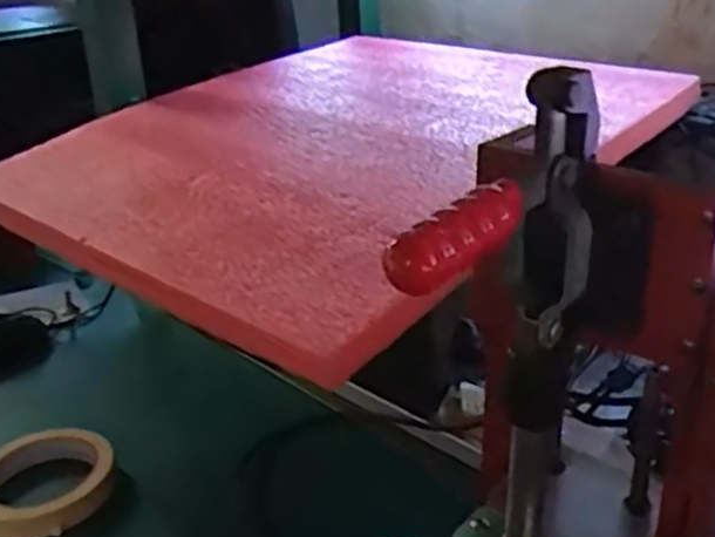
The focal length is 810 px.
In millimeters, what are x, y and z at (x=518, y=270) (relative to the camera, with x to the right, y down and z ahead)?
(64, 1, 317)

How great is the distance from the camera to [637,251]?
12.16 inches

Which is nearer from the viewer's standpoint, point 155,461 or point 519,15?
point 155,461

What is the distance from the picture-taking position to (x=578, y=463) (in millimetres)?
429

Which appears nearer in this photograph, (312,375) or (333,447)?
(312,375)

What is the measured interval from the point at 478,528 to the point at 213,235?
0.884 feet

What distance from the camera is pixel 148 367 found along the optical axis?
78.6 cm

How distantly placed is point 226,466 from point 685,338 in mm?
415

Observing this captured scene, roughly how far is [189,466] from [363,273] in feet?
0.877

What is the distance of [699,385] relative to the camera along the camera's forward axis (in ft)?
1.048

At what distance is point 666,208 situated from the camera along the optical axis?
0.972ft

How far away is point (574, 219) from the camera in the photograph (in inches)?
11.29

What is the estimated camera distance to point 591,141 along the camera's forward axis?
0.295 metres

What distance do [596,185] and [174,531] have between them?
0.434 meters

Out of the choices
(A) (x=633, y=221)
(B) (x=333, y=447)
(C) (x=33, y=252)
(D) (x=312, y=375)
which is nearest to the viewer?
(A) (x=633, y=221)

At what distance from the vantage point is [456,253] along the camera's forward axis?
23.8 centimetres

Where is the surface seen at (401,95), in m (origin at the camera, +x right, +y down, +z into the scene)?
(0.041, -0.161, 0.751)

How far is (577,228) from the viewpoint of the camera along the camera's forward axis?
28.9 cm

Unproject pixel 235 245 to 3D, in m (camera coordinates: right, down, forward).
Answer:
(-0.079, -0.015, 0.535)

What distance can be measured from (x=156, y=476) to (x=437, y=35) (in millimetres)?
640

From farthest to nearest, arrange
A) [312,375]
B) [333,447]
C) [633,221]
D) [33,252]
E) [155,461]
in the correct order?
[33,252] → [155,461] → [333,447] → [312,375] → [633,221]

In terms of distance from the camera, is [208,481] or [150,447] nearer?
[208,481]

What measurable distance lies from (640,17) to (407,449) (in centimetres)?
54.0
